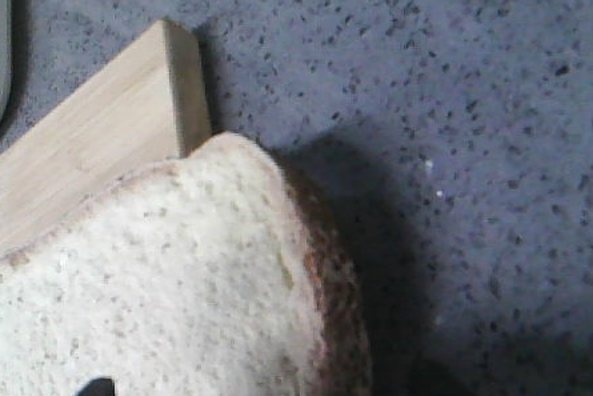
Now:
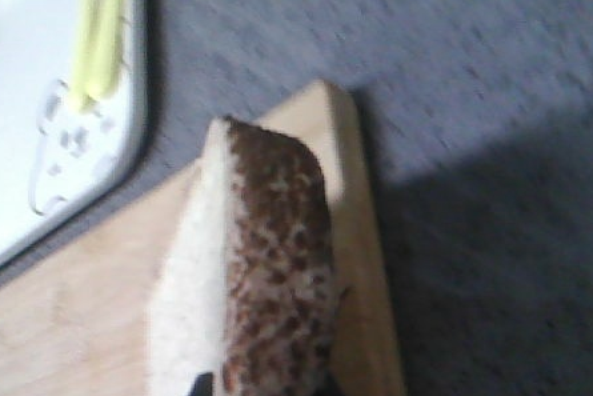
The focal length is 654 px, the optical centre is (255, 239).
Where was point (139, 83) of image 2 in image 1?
[2, 48]
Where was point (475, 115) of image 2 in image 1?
[299, 39]
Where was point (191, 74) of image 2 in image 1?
[54, 33]
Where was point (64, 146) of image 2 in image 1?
out of view
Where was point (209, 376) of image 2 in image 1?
moved
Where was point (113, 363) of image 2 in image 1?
out of view
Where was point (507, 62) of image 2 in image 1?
out of view
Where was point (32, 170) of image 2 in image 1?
out of view
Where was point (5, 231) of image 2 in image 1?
out of view
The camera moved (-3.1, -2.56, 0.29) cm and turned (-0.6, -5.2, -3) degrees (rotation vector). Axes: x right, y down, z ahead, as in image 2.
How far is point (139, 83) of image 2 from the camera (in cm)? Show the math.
Match in image 1: (2, 48)
Lens distortion: small
Corrected for the turn = (2, 48) rotated by (0.6, 5.2, 3) degrees = (78, 35)
Disparity in x = 78 - 139 = -61 px
Pixels from centre = 78 - 255 = -177 px
Depth = (focal length * move right - pixels from centre * move ahead) / disparity = (654 * (-3.1) - (-177) * 0.29) / (-61) = (-2027.4 - (-51.33)) / (-61) = -1976.07 / (-61) = 32.4 cm
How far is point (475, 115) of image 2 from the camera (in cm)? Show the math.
Match in image 1: (299, 39)
Lens distortion: small
Corrected for the turn = (299, 39) rotated by (0.6, 5.2, 3) degrees = (370, 33)
Disparity in x = 370 - 475 = -105 px
Pixels from centre = 370 - 255 = 115 px
Depth = (focal length * move right - pixels from centre * move ahead) / disparity = (654 * (-3.1) - 115 * 0.29) / (-105) = (-2027.4 - 33.35) / (-105) = -2060.75 / (-105) = 19.6 cm
